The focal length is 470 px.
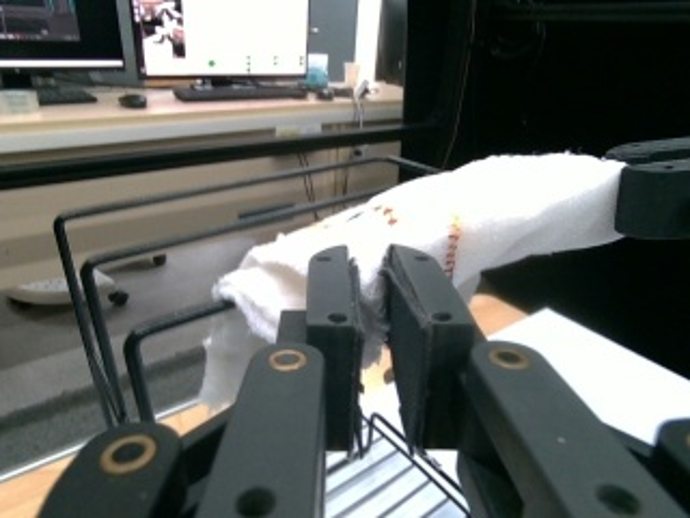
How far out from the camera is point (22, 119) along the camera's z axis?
1.059 meters

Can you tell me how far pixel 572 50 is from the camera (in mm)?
1281

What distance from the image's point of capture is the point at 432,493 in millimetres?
387

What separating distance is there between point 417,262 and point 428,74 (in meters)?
1.419

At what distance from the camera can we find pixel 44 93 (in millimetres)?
1280

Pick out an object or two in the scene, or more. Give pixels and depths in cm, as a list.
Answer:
- wooden desk [130,113]: 121.3 cm

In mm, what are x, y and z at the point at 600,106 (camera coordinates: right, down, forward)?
(672, -401, 1264)

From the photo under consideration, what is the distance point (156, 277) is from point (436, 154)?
47.80 inches

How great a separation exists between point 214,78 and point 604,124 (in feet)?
3.980

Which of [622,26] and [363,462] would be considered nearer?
[363,462]

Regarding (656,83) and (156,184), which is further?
(156,184)

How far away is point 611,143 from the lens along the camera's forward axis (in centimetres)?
126.7

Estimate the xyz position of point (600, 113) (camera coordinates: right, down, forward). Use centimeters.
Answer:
(67.4, -38.5, 126.8)

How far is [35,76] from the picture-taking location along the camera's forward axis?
136.4 cm

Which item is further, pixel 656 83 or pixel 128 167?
pixel 656 83

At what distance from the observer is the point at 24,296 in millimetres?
1550

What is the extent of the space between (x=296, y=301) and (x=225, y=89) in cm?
161.6

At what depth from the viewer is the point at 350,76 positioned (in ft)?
6.669
